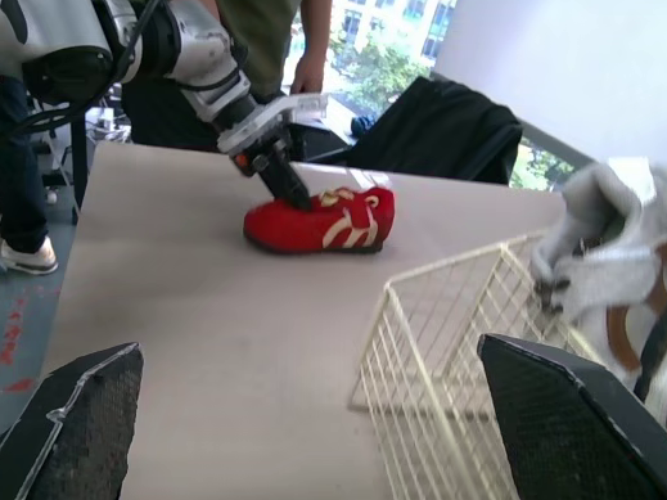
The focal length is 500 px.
Query: Please estimate the real-world length of the small red shoe at (x=348, y=221), taking its longest visible dimension. Roughly is fine. Write numbers in words.
Result: one hundred forty-seven millimetres
Query: width check, the small red shoe at (x=348, y=221) vs 100 millimetres: is it wider
Result: nope
Query: How far back from the lens is the small red shoe at (x=348, y=221)? Roughly is fine. Write numbers in words.
Result: four hundred ninety-four millimetres
